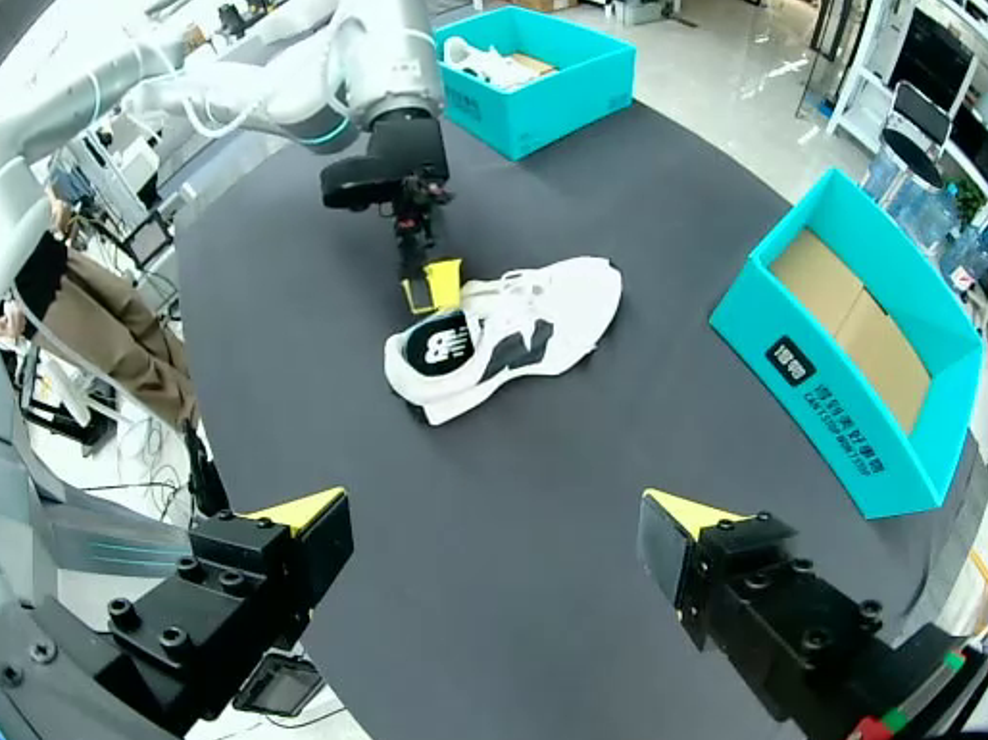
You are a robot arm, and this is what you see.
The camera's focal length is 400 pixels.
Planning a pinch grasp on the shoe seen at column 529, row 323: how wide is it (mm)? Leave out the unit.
109
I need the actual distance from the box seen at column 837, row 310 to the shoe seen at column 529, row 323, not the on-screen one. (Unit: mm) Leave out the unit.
466
